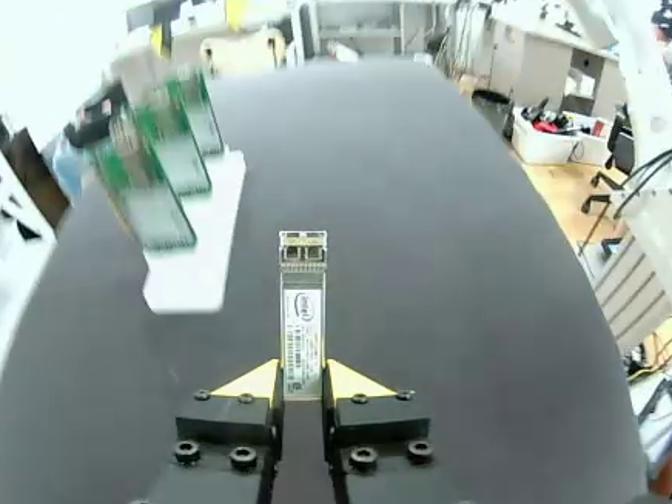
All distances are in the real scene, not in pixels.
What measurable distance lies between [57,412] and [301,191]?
1.196 ft

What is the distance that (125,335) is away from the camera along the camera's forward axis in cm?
25.7

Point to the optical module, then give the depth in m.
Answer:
[301, 305], 0.103 m

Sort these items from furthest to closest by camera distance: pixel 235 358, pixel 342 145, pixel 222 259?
pixel 342 145, pixel 222 259, pixel 235 358

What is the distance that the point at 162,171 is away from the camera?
0.703 feet

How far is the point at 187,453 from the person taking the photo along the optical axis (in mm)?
59

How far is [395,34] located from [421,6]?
1.209 ft

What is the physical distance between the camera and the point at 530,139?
1510 mm

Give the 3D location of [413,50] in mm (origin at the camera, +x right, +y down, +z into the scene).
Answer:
(742, -1781, 2436)

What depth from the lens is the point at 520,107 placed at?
163.3 centimetres

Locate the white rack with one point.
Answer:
(191,261)

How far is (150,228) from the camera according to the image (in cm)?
24.6

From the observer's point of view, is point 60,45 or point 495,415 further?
point 60,45

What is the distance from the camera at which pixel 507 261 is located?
29.3 cm

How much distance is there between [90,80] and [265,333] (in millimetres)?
2988

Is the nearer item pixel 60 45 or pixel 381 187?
pixel 381 187

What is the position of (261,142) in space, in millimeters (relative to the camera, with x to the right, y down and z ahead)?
(-110, -164, 456)

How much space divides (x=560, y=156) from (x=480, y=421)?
1.996 metres

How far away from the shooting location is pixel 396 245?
0.314m
